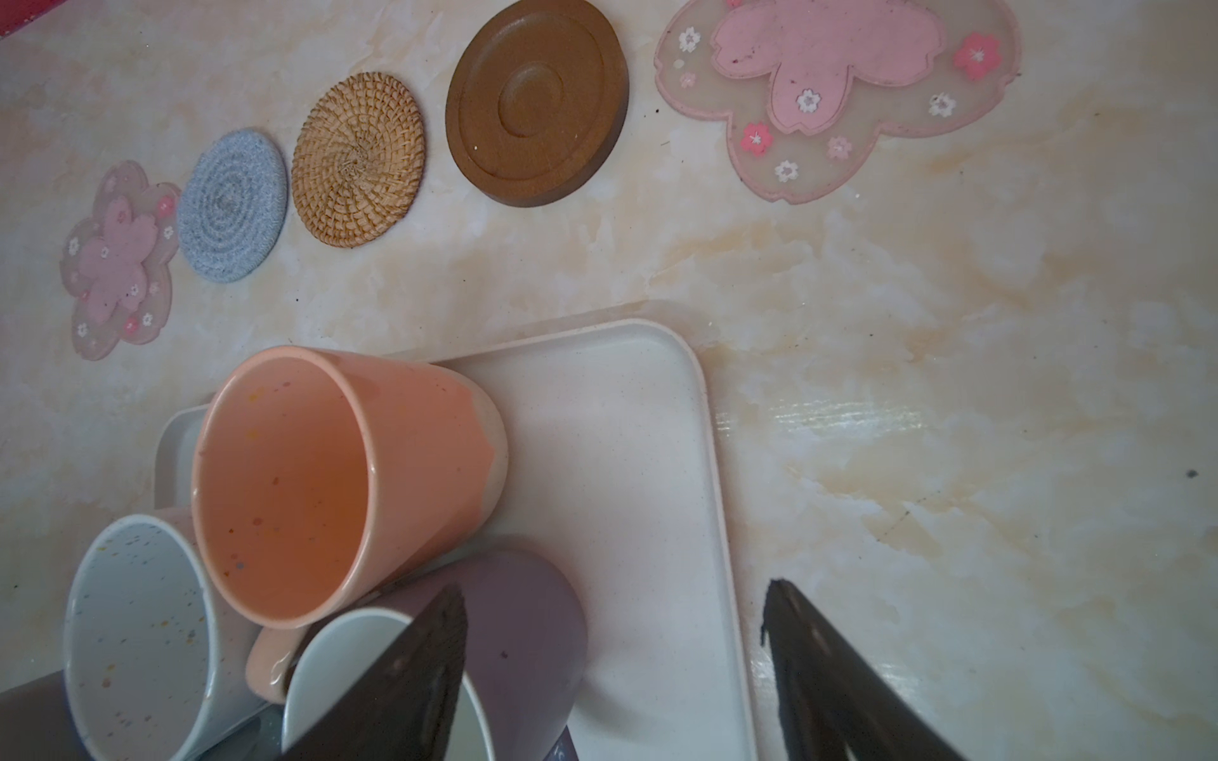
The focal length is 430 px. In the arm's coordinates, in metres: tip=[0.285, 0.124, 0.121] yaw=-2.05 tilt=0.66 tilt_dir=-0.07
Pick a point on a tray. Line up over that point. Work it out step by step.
Tray: pixel (611, 500)
Where the gripper would land: (681, 520)
Offset right in the image: about -0.034 m
Offset up in the image: about 0.006 m
Image right, in the arm's axes = (cos(yaw), sin(yaw)) = (cos(-2.05), sin(-2.05)) = (-0.461, -0.887)
Image up, in the arm's axes = (-sin(yaw), cos(yaw)) = (0.887, -0.461)
Move = offset right * image right + offset up * image up = -0.034 * (-0.461, -0.887) + 0.006 * (0.887, -0.461) = (0.021, 0.027) m
New position = tip + move = (0.285, 0.124) + (0.021, 0.027) = (0.306, 0.151) m
Length of the move = sqrt(0.021^2 + 0.027^2) = 0.034 m
Lined up before moving (within 0.02 m)? 0.034 >= 0.02, so no
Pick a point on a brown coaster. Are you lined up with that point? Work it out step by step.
Brown coaster: pixel (539, 91)
Where the gripper would land: (681, 520)
Offset right in the image: about -0.074 m
Offset up in the image: about 0.212 m
Image right, in the arm's axes = (cos(yaw), sin(yaw)) = (cos(-2.05), sin(-2.05)) = (-0.461, -0.887)
Image up, in the arm's axes = (-sin(yaw), cos(yaw)) = (0.887, -0.461)
Move = offset right * image right + offset up * image up = -0.074 * (-0.461, -0.887) + 0.212 * (0.887, -0.461) = (0.222, -0.032) m
New position = tip + move = (0.285, 0.124) + (0.222, -0.032) = (0.507, 0.092) m
Length of the move = sqrt(0.222^2 + (-0.032)^2) = 0.224 m
Lined up (within 0.02 m)? 0.224 >= 0.02, so no
